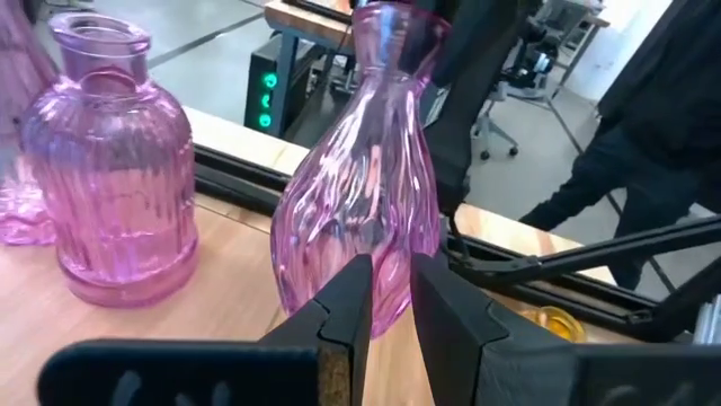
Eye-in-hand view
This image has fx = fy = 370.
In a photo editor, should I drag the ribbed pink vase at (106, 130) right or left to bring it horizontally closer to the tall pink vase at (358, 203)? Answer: Right.
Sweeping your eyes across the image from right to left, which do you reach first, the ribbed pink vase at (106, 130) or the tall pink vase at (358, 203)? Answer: The tall pink vase.
